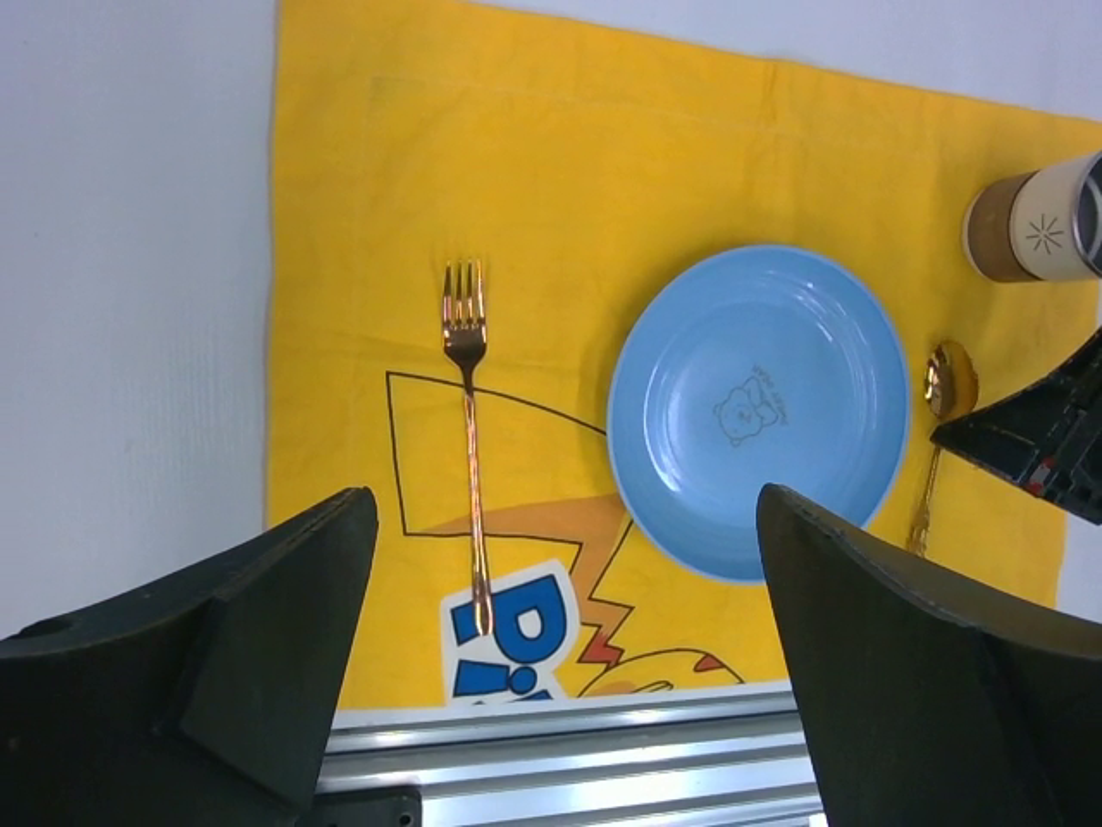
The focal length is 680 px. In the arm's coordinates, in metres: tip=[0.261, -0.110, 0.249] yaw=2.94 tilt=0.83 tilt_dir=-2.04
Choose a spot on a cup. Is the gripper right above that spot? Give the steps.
Cup: pixel (1035, 223)
Spot straight below the gripper: (453, 419)
Offset right in the image ≈ 0.336 m
Offset up in the image ≈ 0.109 m
Image right, in the arm's axes = (cos(yaw), sin(yaw)) = (cos(2.94), sin(2.94)) = (-0.980, 0.200)
Image up, in the arm's axes = (-sin(yaw), cos(yaw)) = (-0.200, -0.980)
Move = offset right · image right + offset up · image up = 0.336 · (-0.980, 0.200) + 0.109 · (-0.200, -0.980) = (-0.351, -0.040) m
New position = tip + move = (0.261, -0.110) + (-0.351, -0.040) = (-0.090, -0.150) m
Length of the move = √((-0.351)² + (-0.040)²) = 0.353 m
Lined up (within 0.02 m)? 0.353 ≥ 0.02, so no
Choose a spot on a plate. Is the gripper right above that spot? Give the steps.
Plate: pixel (760, 374)
Spot straight below the gripper: (453, 419)
Offset right in the image ≈ 0.186 m
Offset up in the image ≈ 0.022 m
Image right, in the arm's axes = (cos(yaw), sin(yaw)) = (cos(2.94), sin(2.94)) = (-0.980, 0.200)
Image up, in the arm's axes = (-sin(yaw), cos(yaw)) = (-0.200, -0.980)
Move = offset right · image right + offset up · image up = 0.186 · (-0.980, 0.200) + 0.022 · (-0.200, -0.980) = (-0.187, 0.016) m
New position = tip + move = (0.261, -0.110) + (-0.187, 0.016) = (0.074, -0.094) m
Length of the move = √((-0.187)² + 0.016²) = 0.188 m
Lined up (within 0.02 m)? 0.188 ≥ 0.02, so no
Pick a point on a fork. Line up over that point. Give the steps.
Fork: pixel (465, 305)
Spot straight below the gripper: (453, 419)
Offset right in the image ≈ 0.007 m
Offset up in the image ≈ 0.062 m
Image right, in the arm's axes = (cos(yaw), sin(yaw)) = (cos(2.94), sin(2.94)) = (-0.980, 0.200)
Image up, in the arm's axes = (-sin(yaw), cos(yaw)) = (-0.200, -0.980)
Move = offset right · image right + offset up · image up = 0.007 · (-0.980, 0.200) + 0.062 · (-0.200, -0.980) = (-0.019, -0.059) m
New position = tip + move = (0.261, -0.110) + (-0.019, -0.059) = (0.242, -0.169) m
Length of the move = √((-0.019)² + (-0.059)²) = 0.062 m
Lined up to begin with (within 0.02 m)? 0.062 ≥ 0.02, so no
